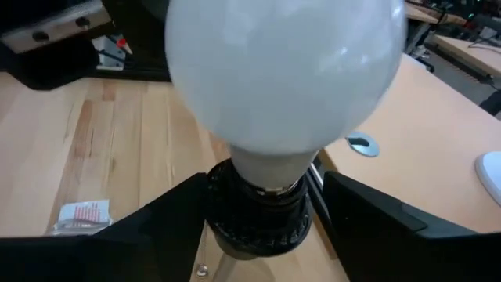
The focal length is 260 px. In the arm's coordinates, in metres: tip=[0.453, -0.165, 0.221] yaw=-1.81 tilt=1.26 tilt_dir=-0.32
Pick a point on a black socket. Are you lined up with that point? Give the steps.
Black socket: at (258, 211)
Where the gripper would land if lowered vertically: below the picture
Gap right in the picture ≈ -0.006 m
Gap up in the picture ≈ -0.014 m (as if seen from straight overhead; perspective puts the point's pixel above the landing spot)
Picture right, in the arm's axes = (cos(yaw), sin(yaw)) = (cos(-1.81), sin(-1.81)) = (-0.237, -0.972)
Picture up, in the arm's axes = (-sin(yaw), cos(yaw)) = (0.972, -0.237)
Move = gap right × picture right + gap up × picture up = -0.006 × (-0.237, -0.972) + (-0.014) × (0.972, -0.237) = (-0.012, 0.009) m
Target = tip + move = (0.453, -0.165) + (-0.012, 0.009) = (0.441, -0.156) m
Distance to move = √((-0.012)² + 0.009²) = 0.015 m
Lined up (within 0.02 m)? 0.015 < 0.02, so yes
